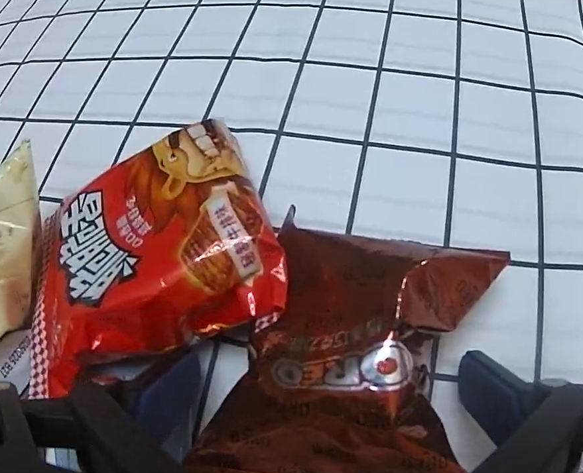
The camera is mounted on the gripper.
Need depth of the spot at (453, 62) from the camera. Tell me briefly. Looks like 0.218 metres.
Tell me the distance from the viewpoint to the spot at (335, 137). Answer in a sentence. That's 0.205 metres.
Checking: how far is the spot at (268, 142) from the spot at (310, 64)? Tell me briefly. ~0.050 metres
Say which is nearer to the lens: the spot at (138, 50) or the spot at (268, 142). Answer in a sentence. The spot at (268, 142) sits closer.
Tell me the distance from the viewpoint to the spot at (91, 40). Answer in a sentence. It's roughly 0.265 metres from the lens.
